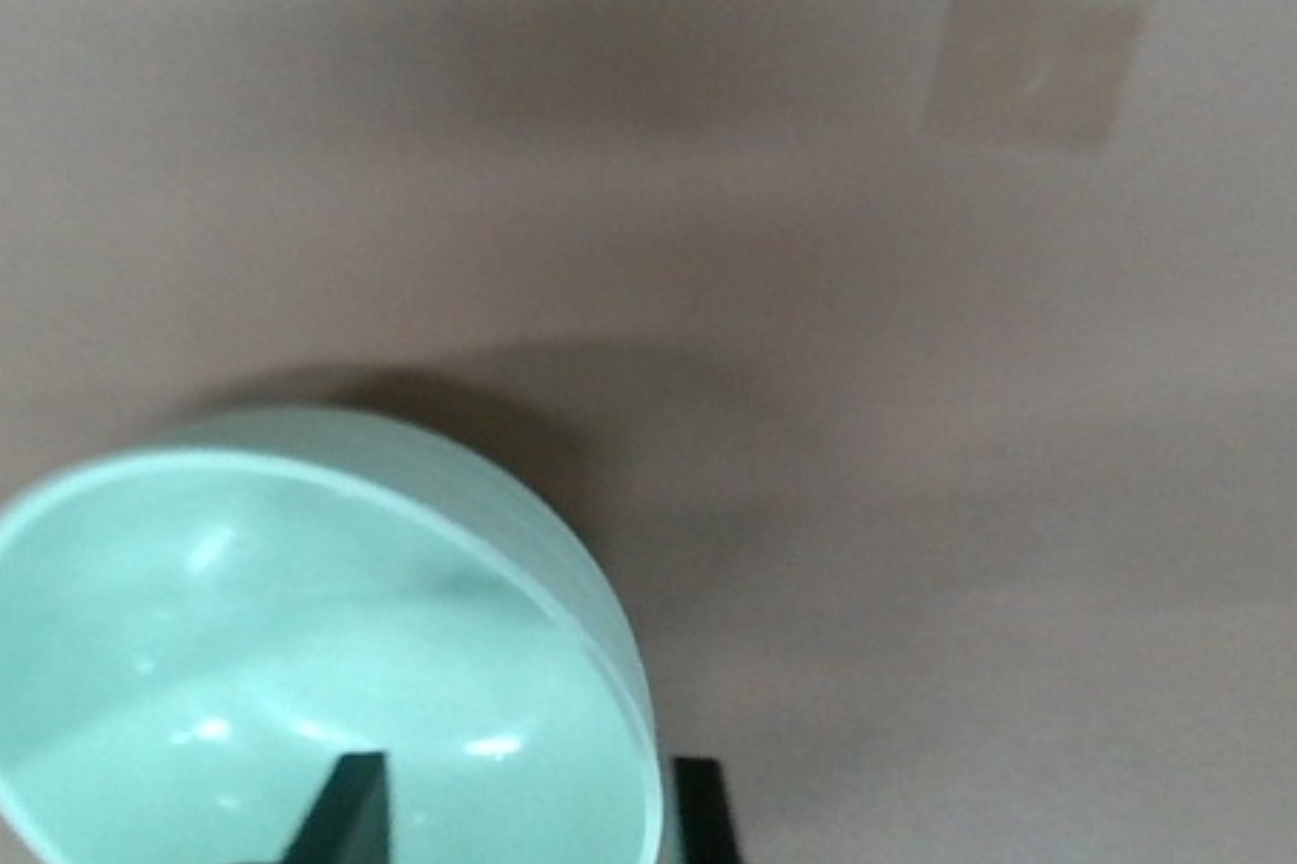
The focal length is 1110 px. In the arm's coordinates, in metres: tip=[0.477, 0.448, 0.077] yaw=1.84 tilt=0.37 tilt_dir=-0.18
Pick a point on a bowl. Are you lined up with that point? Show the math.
Bowl: at (259, 595)
Going straight down, the gripper lands at: (612, 542)
Gap right in the picture ≈ -0.073 m
Gap up in the picture ≈ -0.010 m
Picture right, in the arm's axes = (cos(yaw), sin(yaw)) = (cos(1.84), sin(1.84)) = (-0.266, 0.964)
Picture up, in the arm's axes = (-sin(yaw), cos(yaw)) = (-0.964, -0.266)
Move = gap right × picture right + gap up × picture up = -0.073 × (-0.266, 0.964) + (-0.010) × (-0.964, -0.266) = (0.029, -0.068) m
New position = tip + move = (0.477, 0.448) + (0.029, -0.068) = (0.506, 0.380) m
Length of the move = √(0.029² + (-0.068)²) = 0.074 m
Lined up (within 0.02 m)? 0.074 ≥ 0.02, so no
